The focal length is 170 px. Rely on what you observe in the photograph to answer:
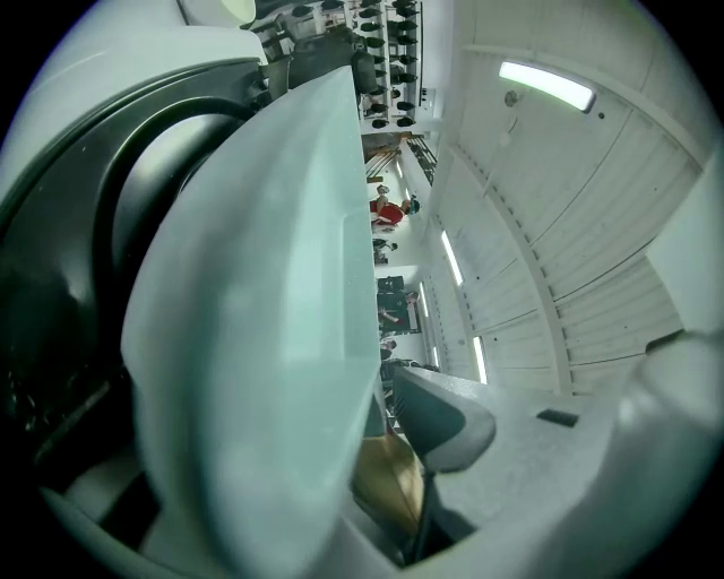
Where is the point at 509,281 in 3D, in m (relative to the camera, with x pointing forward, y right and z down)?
(1.987, 2.047, -0.086)

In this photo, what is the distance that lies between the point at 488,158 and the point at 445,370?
15.904ft

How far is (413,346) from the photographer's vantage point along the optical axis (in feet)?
14.407

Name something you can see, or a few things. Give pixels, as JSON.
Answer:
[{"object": "pan wall", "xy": [261, 340]}]

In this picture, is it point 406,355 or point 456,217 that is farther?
point 406,355

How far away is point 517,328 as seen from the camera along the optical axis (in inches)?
73.54

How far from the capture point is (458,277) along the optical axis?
2.867 metres

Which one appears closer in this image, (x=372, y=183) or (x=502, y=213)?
(x=502, y=213)

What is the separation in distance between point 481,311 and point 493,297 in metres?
0.474

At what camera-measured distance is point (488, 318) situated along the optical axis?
8.466 ft

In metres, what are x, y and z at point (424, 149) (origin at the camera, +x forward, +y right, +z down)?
(4.540, 1.979, -4.502)

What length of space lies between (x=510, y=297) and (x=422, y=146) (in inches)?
216.37

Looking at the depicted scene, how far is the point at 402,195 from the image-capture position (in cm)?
424.3

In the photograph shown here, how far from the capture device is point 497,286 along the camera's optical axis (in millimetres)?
2288

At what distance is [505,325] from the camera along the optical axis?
2.137 meters

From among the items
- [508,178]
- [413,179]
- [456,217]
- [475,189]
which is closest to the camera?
[508,178]

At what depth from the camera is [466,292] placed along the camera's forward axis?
10.775 ft

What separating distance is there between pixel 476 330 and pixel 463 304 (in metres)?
0.622
